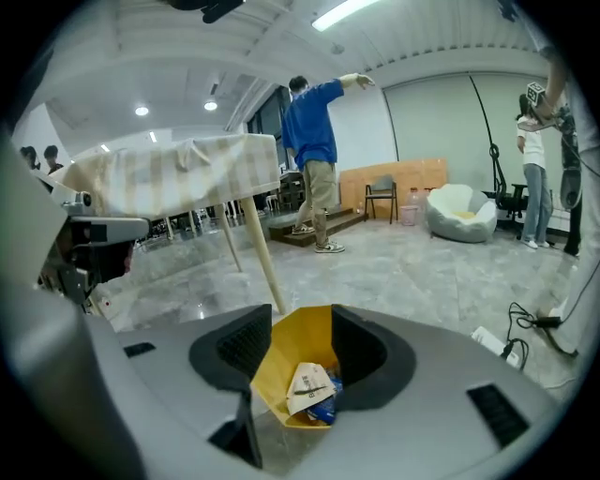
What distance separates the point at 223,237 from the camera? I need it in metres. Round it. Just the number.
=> 1.5
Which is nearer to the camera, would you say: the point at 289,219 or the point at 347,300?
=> point at 347,300
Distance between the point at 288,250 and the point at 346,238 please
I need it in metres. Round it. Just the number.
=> 0.7
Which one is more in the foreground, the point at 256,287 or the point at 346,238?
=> point at 256,287
